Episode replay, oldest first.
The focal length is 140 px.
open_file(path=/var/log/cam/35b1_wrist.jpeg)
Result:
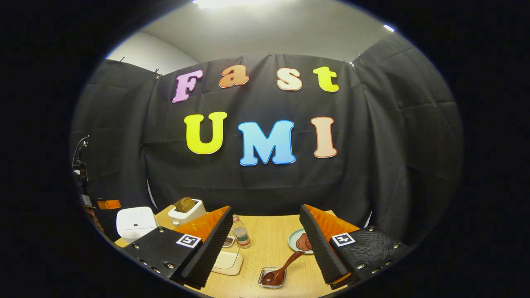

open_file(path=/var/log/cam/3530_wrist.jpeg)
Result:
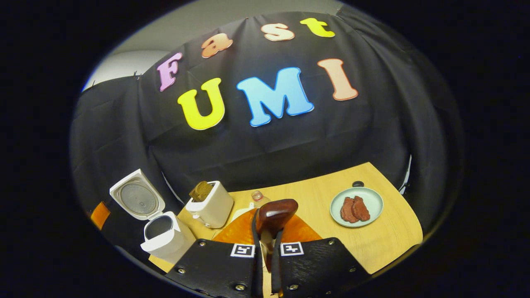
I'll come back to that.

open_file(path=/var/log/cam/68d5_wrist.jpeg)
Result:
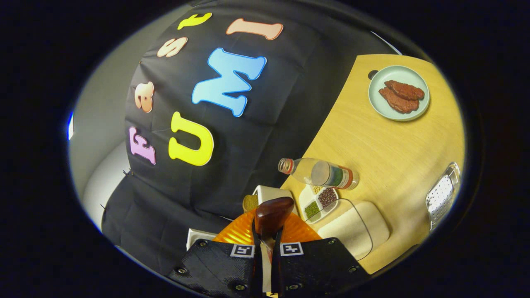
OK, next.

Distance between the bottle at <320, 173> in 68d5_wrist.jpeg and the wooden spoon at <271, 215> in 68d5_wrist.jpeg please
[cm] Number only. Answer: 20.1
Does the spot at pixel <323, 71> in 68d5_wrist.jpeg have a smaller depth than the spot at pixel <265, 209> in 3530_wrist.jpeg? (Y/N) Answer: N.
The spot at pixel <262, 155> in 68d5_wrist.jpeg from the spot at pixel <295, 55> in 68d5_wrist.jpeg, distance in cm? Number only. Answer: 60.0
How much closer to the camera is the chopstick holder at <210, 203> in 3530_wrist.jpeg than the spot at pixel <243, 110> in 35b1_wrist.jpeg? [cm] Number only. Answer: 35.5
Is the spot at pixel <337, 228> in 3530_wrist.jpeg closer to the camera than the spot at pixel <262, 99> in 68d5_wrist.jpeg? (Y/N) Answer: Y.
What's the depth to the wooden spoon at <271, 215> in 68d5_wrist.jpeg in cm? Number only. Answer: 8.3
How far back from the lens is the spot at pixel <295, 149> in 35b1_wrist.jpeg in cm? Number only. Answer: 81.3
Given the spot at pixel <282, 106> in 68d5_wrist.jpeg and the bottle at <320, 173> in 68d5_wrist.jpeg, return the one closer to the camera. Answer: bottle at <320, 173> in 68d5_wrist.jpeg
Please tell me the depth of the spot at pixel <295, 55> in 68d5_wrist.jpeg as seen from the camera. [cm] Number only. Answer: 42.6
